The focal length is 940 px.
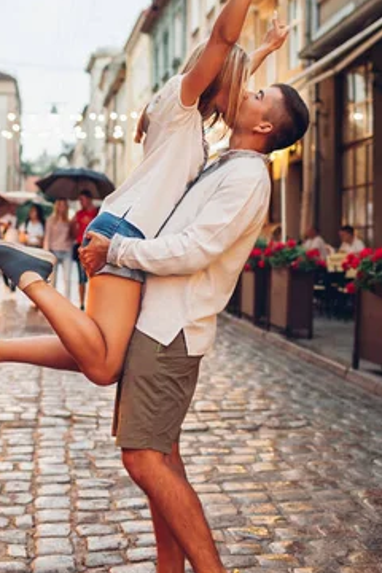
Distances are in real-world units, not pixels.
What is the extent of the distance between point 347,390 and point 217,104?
5.48 metres

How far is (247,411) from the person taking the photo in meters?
7.00

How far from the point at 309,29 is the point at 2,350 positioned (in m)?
16.8

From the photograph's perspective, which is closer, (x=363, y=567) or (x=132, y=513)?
(x=363, y=567)

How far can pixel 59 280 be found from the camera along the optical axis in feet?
90.6

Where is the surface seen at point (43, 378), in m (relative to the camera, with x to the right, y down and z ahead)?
(-1.34, 0.83, 8.59)

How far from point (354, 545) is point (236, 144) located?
6.05 ft

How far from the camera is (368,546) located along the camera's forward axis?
3955 mm

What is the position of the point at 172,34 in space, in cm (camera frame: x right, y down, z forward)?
(-75, -1046, 3832)

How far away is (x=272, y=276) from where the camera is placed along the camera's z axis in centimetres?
1220

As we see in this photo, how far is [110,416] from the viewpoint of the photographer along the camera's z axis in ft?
22.0

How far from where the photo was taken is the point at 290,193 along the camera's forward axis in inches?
839

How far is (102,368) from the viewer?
9.39 feet

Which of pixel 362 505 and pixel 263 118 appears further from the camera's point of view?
pixel 362 505

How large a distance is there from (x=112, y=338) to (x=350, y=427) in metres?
3.95

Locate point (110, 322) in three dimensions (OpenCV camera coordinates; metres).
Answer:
(-0.24, 0.11, 2.86)

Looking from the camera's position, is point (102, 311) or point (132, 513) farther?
point (132, 513)

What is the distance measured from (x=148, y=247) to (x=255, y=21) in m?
23.0

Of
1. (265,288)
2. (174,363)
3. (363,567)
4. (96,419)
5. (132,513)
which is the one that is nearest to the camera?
(174,363)

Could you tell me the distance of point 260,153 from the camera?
305cm

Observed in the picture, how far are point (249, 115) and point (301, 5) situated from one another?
17689mm

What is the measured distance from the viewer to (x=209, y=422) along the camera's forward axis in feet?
21.5

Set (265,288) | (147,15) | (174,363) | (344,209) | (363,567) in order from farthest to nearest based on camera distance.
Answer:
(147,15) → (344,209) → (265,288) → (363,567) → (174,363)
